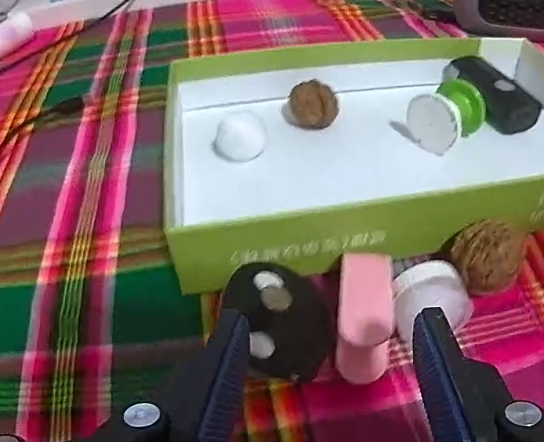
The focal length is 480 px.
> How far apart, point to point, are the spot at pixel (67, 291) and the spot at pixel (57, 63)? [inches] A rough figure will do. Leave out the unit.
10
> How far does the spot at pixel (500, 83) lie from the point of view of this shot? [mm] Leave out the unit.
262
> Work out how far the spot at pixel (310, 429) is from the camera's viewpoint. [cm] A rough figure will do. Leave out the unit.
15
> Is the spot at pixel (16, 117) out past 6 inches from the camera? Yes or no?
yes
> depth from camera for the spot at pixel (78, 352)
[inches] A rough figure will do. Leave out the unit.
7
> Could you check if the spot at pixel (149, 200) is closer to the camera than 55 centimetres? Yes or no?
yes
